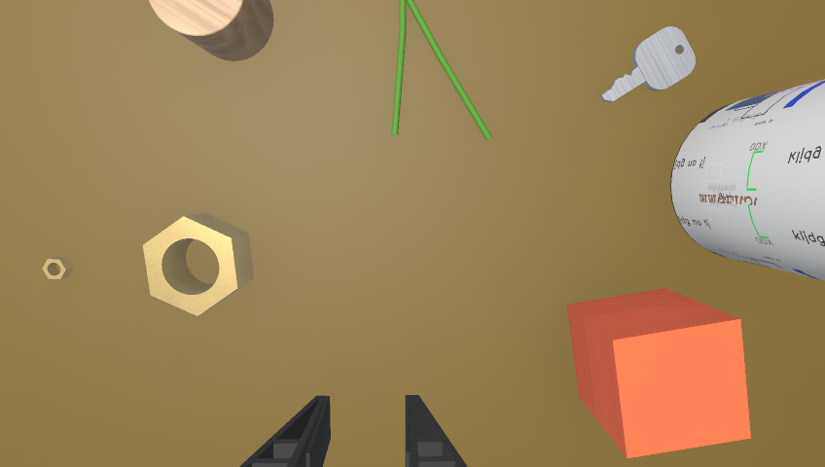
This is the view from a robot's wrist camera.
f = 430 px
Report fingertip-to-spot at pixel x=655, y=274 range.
160 millimetres from the fingertips.
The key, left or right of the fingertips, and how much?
Roughly 125 millimetres right for the key.
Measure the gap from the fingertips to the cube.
I'd put it at 115 millimetres.
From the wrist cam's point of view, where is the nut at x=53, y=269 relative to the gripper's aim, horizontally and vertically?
Roughly 157 millimetres left and 26 millimetres up.
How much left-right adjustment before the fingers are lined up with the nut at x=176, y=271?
94 millimetres left, roughly.
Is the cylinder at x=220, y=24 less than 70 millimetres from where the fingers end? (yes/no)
no
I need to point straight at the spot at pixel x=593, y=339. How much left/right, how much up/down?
About 91 millimetres right and 1 millimetre up.
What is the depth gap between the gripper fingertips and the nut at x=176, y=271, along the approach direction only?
Something like 80 millimetres.
